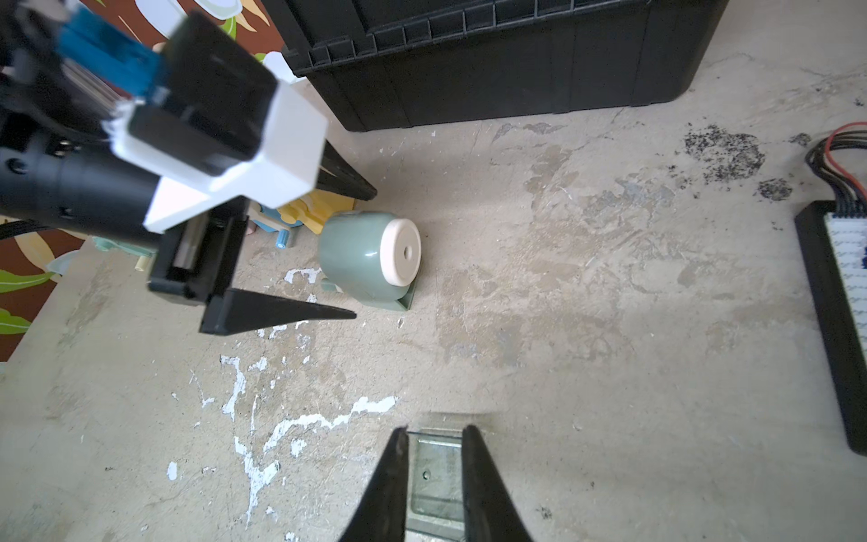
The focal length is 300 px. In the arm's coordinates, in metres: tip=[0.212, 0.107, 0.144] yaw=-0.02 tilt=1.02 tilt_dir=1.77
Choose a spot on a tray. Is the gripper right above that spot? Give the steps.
Tray: pixel (434, 473)
Where the gripper would land: (499, 451)
Offset right in the image ≈ -0.047 m
Offset up in the image ≈ -0.013 m
Image right, in the arm's axes = (cos(yaw), sin(yaw)) = (cos(-0.02), sin(-0.02)) = (1.000, -0.020)
Image up, in the arm's axes = (-sin(yaw), cos(yaw)) = (0.020, 1.000)
Move = offset right × image right + offset up × image up = -0.047 × (1.000, -0.020) + (-0.013) × (0.020, 1.000) = (-0.047, -0.012) m
New position = tip + move = (0.212, 0.107) + (-0.047, -0.012) = (0.165, 0.095) m
Length of the move = √((-0.047)² + (-0.012)²) = 0.049 m
Lined up (within 0.02 m)? 0.049 ≥ 0.02, so no
